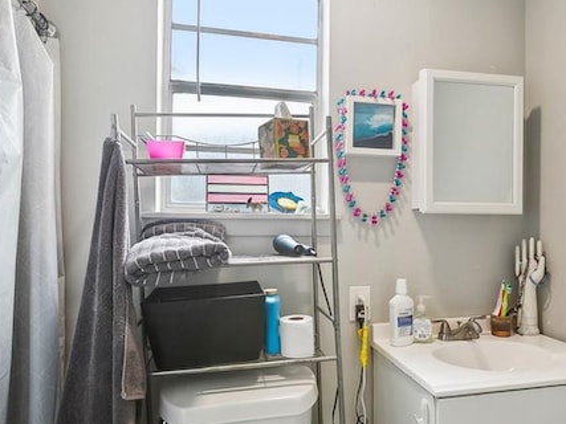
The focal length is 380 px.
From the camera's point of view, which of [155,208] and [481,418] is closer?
[481,418]

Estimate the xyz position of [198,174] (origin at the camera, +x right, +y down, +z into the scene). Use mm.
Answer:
(-283, -122, 1269)

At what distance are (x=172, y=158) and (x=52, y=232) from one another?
382mm

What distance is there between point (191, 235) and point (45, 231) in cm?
38

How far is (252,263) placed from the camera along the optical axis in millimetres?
1024

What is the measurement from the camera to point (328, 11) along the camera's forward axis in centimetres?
147

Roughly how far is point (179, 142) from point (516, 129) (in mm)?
1243

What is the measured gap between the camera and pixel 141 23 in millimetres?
1339

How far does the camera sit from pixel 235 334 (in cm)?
102

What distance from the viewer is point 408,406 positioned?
3.60ft

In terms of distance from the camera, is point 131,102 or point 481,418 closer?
point 481,418

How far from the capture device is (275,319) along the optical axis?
1.13m

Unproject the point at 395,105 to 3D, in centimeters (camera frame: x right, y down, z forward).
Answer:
(42, -39, 145)

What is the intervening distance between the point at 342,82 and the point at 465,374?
106 cm

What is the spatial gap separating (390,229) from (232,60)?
885 mm

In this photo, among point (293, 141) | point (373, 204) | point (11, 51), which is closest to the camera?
point (11, 51)

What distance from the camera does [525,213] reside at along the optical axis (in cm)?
157

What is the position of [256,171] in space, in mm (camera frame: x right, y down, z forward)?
(-93, -136, 1327)

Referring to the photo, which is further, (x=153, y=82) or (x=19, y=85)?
(x=153, y=82)

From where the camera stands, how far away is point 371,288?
1416 mm

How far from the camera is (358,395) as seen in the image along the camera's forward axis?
137 centimetres

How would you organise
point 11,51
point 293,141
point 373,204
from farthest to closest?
point 373,204 → point 293,141 → point 11,51

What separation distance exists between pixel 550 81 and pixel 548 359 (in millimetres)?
1019
